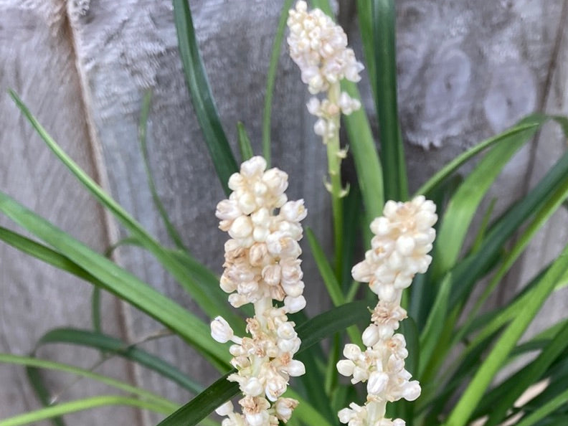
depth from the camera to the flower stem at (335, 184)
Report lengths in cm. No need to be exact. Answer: about 40 cm
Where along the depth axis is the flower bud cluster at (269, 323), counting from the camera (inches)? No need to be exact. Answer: about 11 in
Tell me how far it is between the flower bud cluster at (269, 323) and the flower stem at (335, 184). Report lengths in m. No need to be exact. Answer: about 0.13 m
